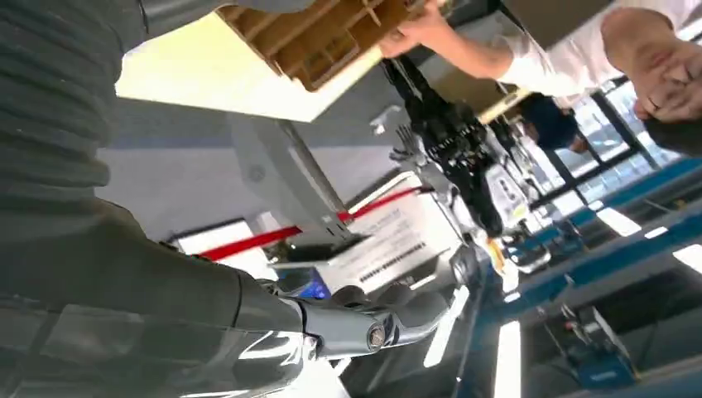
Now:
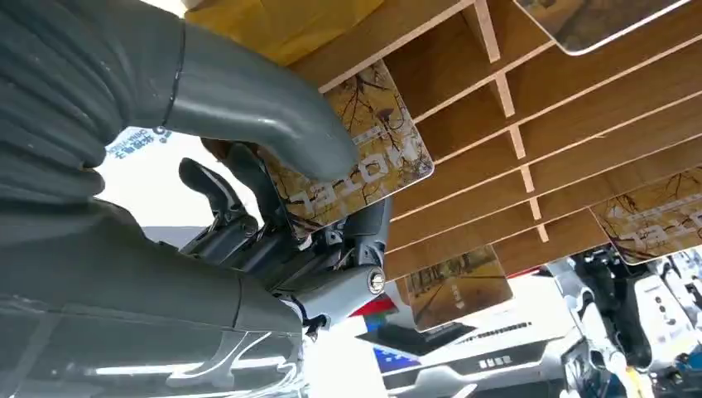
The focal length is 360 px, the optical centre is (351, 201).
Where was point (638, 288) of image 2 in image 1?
[487, 175]
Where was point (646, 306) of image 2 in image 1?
[494, 187]
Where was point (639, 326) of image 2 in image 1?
[492, 205]
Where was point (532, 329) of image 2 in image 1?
[426, 249]
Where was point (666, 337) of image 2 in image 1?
[510, 208]
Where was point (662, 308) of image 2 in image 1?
[505, 188]
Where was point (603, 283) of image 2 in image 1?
[465, 180]
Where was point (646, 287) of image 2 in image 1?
[492, 173]
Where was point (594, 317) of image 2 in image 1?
[461, 207]
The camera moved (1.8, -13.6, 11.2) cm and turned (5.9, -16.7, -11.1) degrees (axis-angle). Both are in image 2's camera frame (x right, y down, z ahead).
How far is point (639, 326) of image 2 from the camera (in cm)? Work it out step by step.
Same point in image 1: (492, 205)
Lens distortion: small
Corrected for the turn = (492, 205) rotated by (-5.9, 16.7, 11.1) degrees = (627, 290)
Shift in y = 290 - 326 = -36 px
Pixels from centre = 290 - 201 = 89 px
Depth = (focal length × move down - pixels from centre × move ahead) / shift = (360 × (-13.6) - 89 × 11.2) / (-36) = (-4896 - 996.8) / (-36) = -5892.8 / (-36) = 163.7 cm
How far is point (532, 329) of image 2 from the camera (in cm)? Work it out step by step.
Same point in image 1: (426, 249)
Lens distortion: small
Corrected for the turn = (426, 249) rotated by (-5.9, 16.7, 11.1) degrees = (532, 322)
Shift in y = 322 - 329 = -7 px, too small to triangulate
Estimated depth ≈ 689.1 cm
